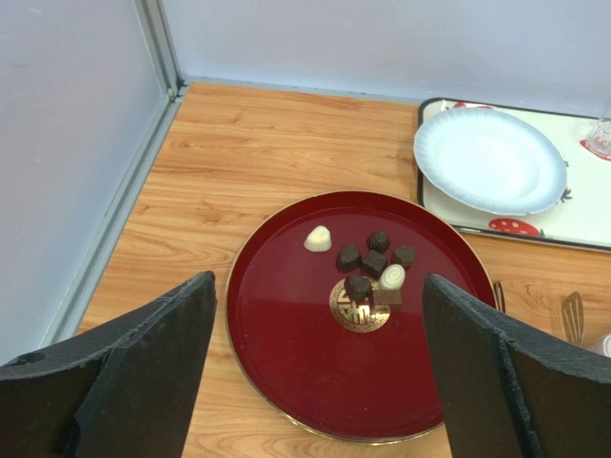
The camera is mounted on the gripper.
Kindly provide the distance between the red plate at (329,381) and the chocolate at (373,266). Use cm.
14.1 cm

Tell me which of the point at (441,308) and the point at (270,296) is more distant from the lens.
the point at (270,296)

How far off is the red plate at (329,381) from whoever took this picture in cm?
42.4 cm

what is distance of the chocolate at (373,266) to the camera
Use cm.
48.5 cm

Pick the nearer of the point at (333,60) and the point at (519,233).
the point at (519,233)

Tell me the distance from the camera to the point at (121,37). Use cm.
59.7 cm

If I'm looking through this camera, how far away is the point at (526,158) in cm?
57.8 cm

